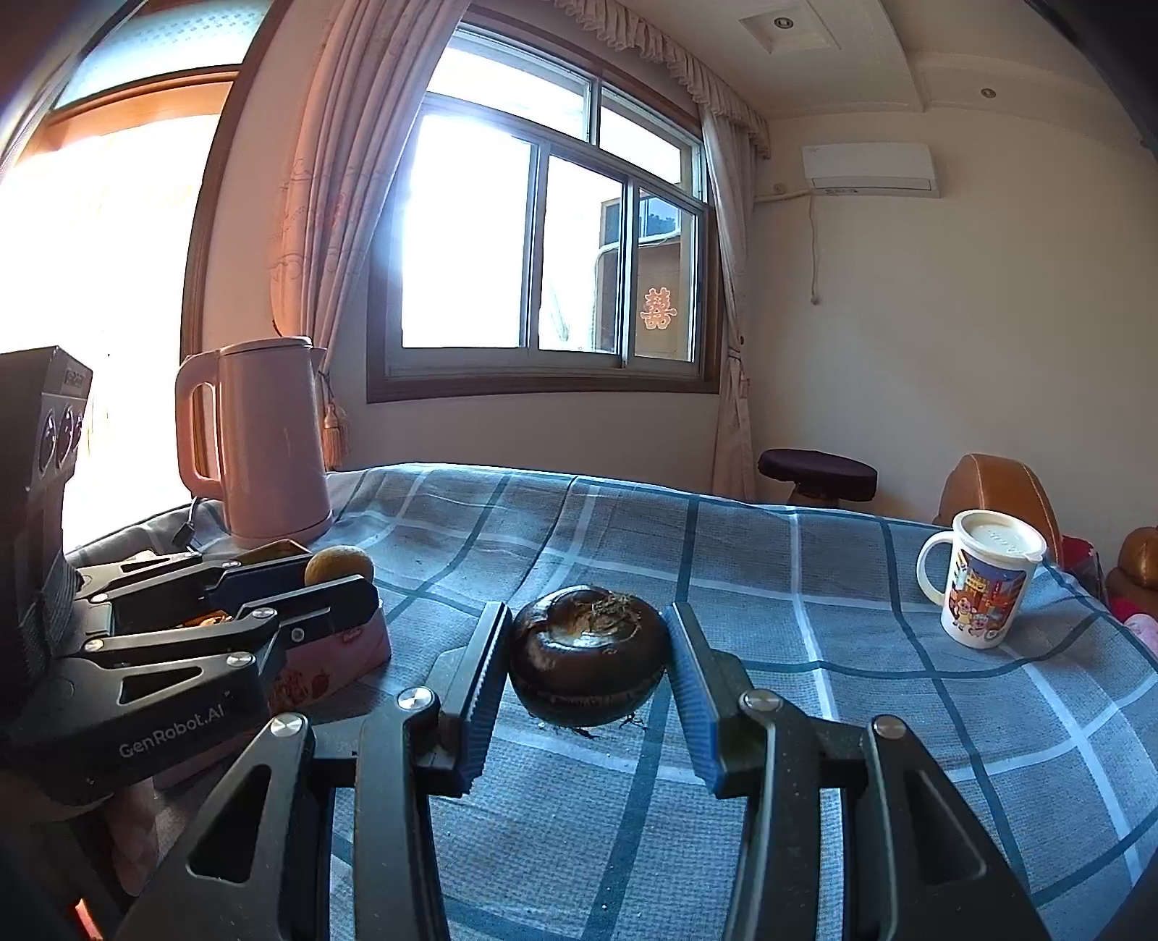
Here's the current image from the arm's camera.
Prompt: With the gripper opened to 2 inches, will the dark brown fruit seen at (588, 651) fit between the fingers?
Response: Yes.

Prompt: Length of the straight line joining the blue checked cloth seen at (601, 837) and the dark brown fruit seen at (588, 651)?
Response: 4.7 inches or so.

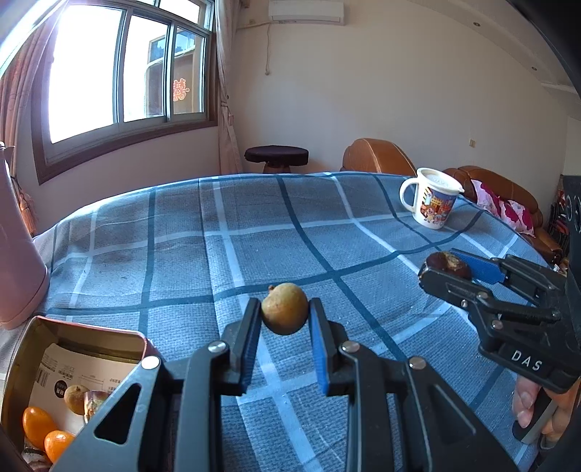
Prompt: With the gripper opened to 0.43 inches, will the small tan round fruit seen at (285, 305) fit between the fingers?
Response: No.

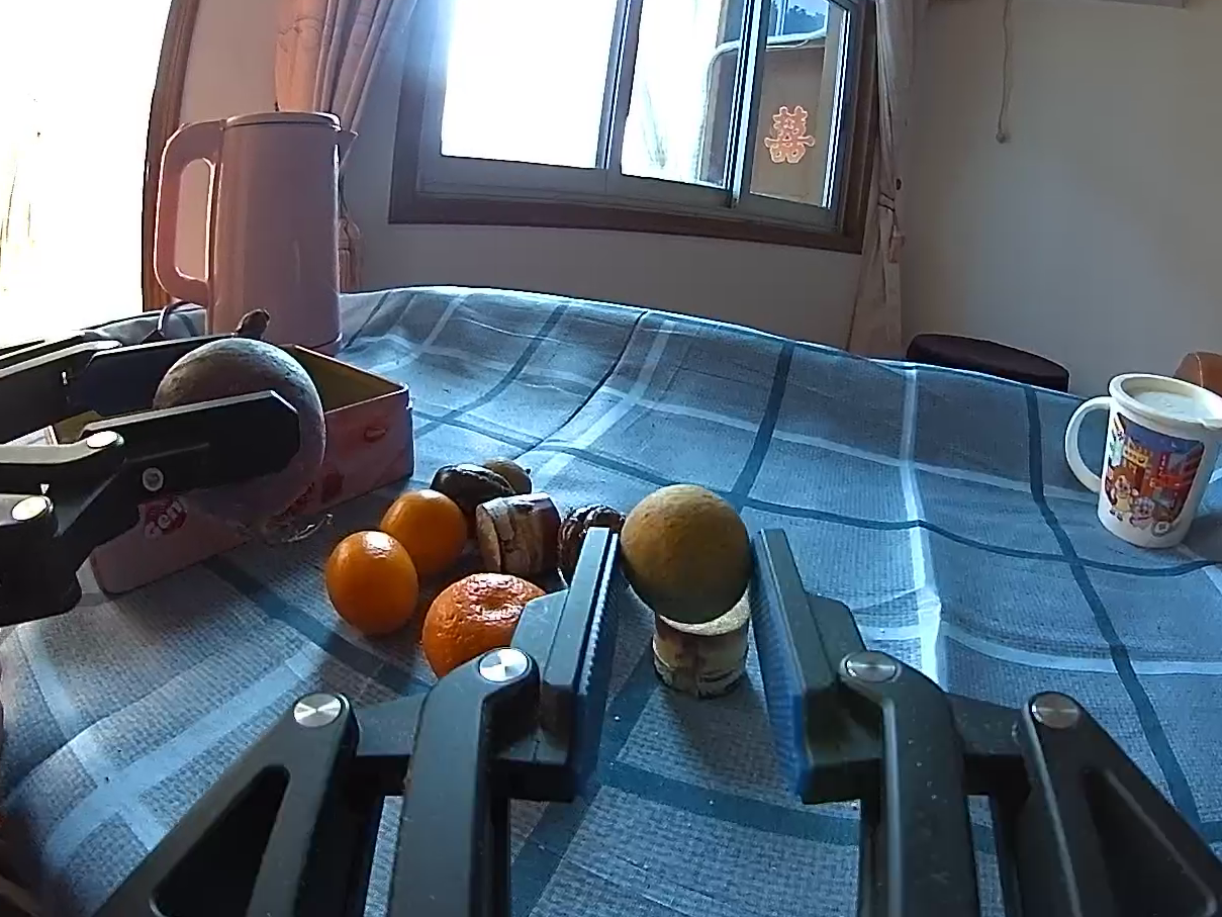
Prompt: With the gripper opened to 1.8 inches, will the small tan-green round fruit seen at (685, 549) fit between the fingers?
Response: Yes.

